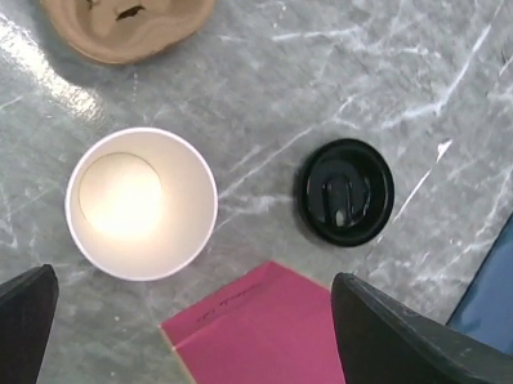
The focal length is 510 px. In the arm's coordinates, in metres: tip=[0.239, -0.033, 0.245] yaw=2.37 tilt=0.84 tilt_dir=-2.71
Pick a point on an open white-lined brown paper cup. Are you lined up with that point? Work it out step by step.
Open white-lined brown paper cup: at (142, 202)
Where the gripper would land if lowered vertically: (85, 213)
Offset right in the image ≈ 0.043 m
Offset up in the image ≈ 0.007 m
Image right, in the arm's axes = (cos(yaw), sin(yaw)) = (cos(2.37), sin(2.37)) = (-0.717, 0.697)
Image up, in the arm's axes = (-sin(yaw), cos(yaw)) = (-0.697, -0.717)
Move = offset right × image right + offset up × image up = 0.043 × (-0.717, 0.697) + 0.007 × (-0.697, -0.717) = (-0.036, 0.025) m
Target = tip + move = (0.239, -0.033) + (-0.036, 0.025) = (0.203, -0.008) m
Distance to move = √((-0.036)² + 0.025²) = 0.044 m
Lined up (within 0.02 m)? 0.044 ≥ 0.02, so no
